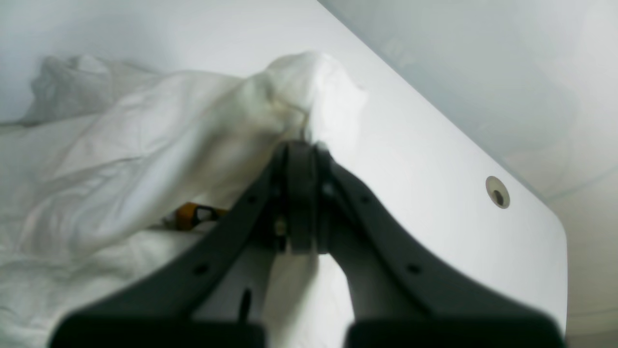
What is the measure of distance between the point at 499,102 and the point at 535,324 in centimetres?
66.5

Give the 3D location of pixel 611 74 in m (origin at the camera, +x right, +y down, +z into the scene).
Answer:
(0.527, -0.173, 0.448)

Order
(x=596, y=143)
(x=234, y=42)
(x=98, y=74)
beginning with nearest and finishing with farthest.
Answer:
(x=98, y=74) < (x=234, y=42) < (x=596, y=143)

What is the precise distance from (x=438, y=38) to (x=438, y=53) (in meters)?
0.03

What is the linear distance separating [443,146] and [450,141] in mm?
27

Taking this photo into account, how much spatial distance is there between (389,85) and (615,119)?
43.0 centimetres

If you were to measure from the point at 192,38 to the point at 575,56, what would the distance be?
63.2cm

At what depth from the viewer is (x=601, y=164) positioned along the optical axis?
0.56 meters

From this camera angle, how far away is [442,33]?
515 mm

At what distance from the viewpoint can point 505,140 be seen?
611mm

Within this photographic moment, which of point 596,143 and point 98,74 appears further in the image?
point 596,143

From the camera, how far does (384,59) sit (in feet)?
1.94

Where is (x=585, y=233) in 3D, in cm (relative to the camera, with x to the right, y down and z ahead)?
(72.8, 15.4, 68.3)

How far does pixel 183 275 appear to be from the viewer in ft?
0.19

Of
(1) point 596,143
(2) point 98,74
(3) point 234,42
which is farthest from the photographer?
(1) point 596,143

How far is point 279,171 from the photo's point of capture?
0.10 metres

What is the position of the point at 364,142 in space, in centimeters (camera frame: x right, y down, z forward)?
(9.1, -5.3, 43.6)

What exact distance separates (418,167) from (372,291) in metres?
0.45

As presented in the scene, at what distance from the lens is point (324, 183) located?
0.10m

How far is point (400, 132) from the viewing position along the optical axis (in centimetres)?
48.7

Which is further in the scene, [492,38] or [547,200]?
[547,200]

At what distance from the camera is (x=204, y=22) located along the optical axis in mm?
379
